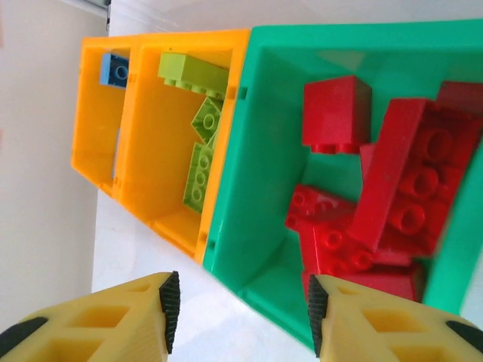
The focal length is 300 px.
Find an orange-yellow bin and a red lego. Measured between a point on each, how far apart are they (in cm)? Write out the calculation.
Orange-yellow bin: pixel (145, 118), depth ≈ 24.7 cm
Red lego: pixel (336, 103), depth ≈ 17.0 cm
Offset across the image ≈ 13.5 cm
Depth offset = 24.7 - 17.0 = 7.7 cm
Total distance = √(offset across the image² + depth offset²) = √(13.5² + 7.7²) = 15.5 cm
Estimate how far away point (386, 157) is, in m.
0.12
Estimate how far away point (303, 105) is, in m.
0.19
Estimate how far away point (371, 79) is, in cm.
16.1
